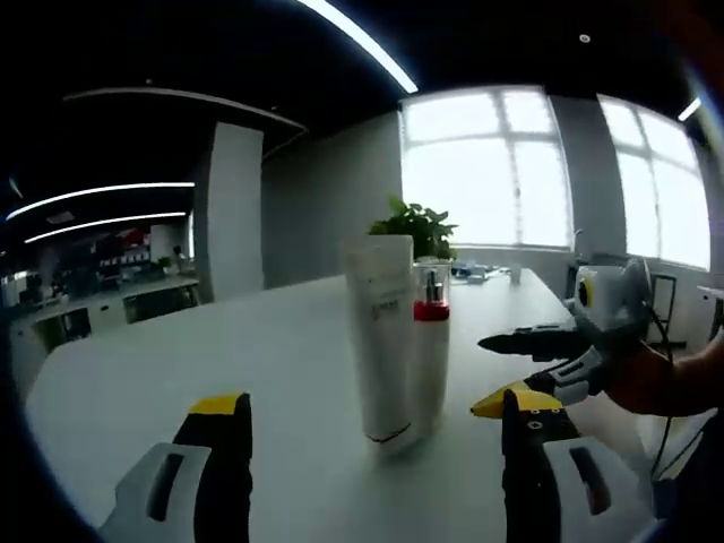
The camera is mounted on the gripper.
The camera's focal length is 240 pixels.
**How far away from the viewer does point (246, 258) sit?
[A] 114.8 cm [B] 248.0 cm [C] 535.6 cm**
[B]

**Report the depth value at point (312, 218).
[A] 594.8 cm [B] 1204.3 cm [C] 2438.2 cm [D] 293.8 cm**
[D]

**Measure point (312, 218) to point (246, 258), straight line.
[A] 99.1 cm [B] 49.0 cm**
[A]

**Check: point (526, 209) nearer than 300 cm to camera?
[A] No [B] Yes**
[B]

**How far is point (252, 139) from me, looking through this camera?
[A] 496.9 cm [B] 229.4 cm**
[B]

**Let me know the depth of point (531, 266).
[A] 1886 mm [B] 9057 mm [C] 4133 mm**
[A]

